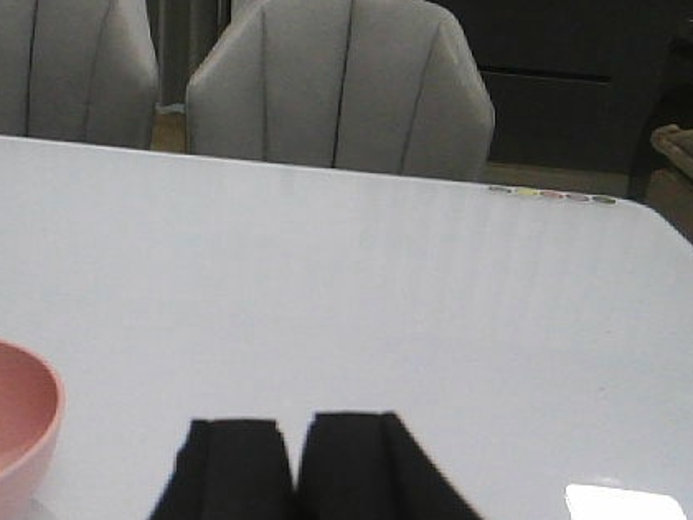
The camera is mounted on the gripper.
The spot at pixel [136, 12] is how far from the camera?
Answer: approximately 1.31 meters
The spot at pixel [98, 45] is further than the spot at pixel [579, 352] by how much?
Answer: approximately 0.72 meters
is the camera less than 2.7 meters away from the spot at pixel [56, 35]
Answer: yes
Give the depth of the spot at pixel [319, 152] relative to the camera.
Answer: approximately 1.35 meters
